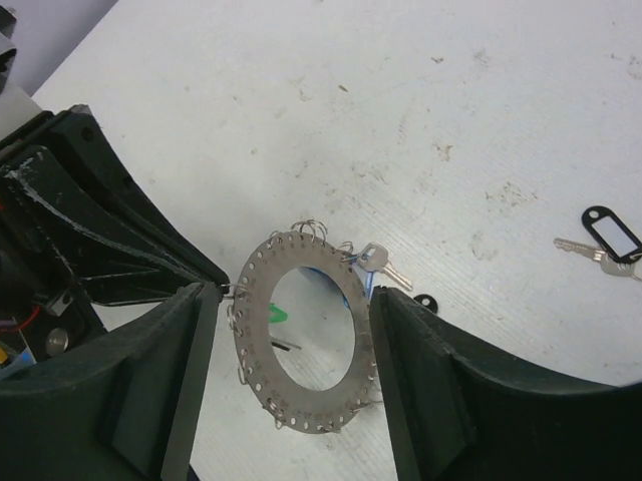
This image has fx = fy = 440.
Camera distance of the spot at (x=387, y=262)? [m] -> Approximately 0.370 meters.
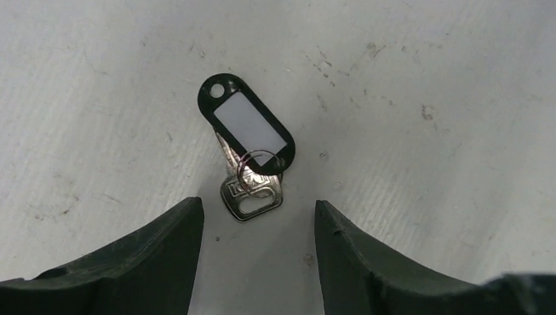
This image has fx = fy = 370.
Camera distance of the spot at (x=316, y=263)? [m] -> Approximately 0.153 meters.
